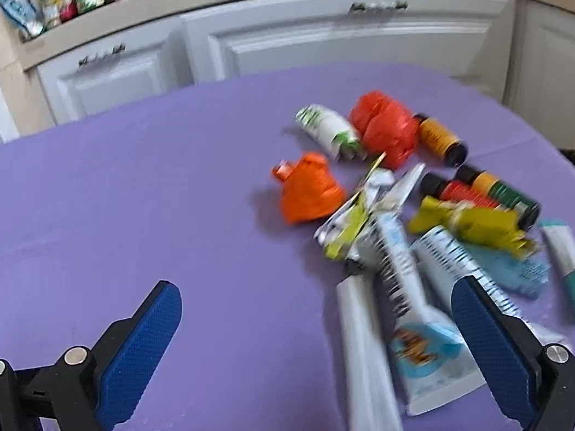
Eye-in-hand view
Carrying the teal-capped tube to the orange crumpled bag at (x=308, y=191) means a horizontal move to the left in the frame.
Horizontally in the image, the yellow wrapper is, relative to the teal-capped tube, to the left.
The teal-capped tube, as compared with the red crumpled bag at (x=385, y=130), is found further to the right in the image.
